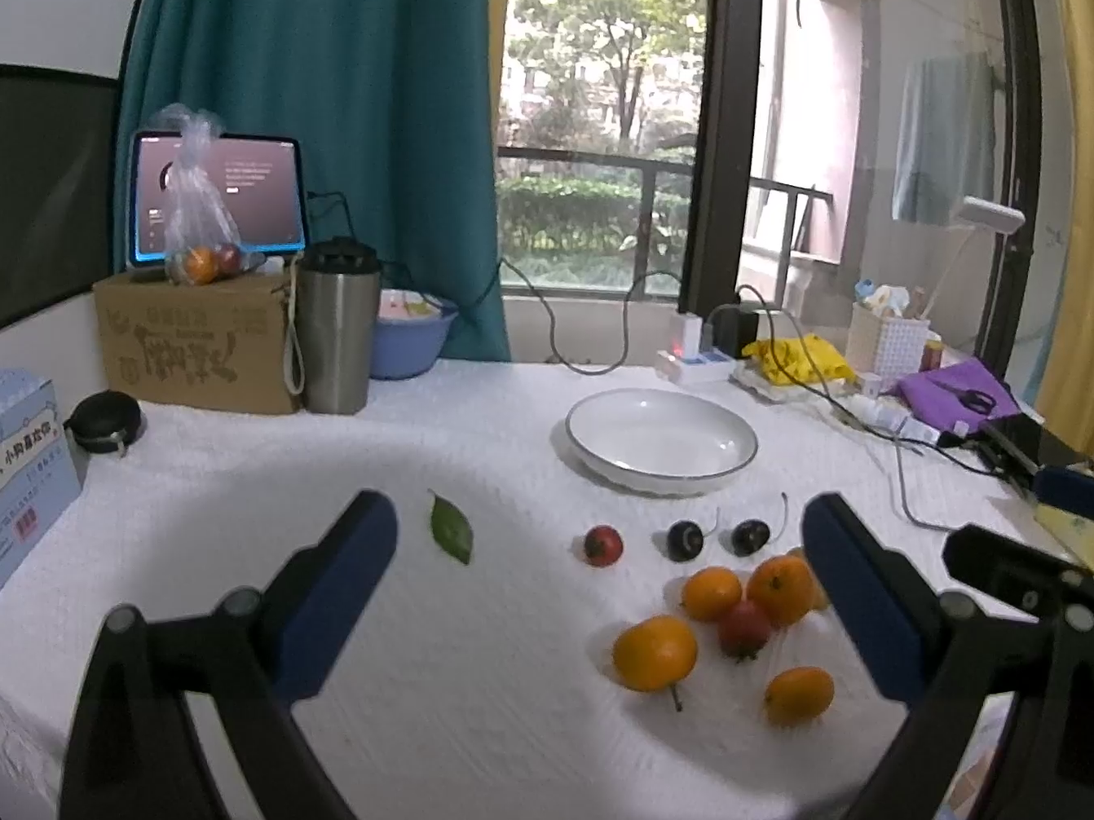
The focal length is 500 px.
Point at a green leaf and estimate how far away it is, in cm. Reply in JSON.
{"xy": [451, 529], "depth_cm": 32.3}
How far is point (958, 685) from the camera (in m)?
0.045
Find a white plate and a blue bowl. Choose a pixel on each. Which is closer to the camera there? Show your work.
White plate: at (646, 441), depth ≈ 47.6 cm
Blue bowl: at (405, 349), depth ≈ 53.3 cm
Compare the depths: 47.6 < 53.3
Closer: white plate
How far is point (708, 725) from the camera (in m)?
0.193
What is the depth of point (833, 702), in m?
0.200
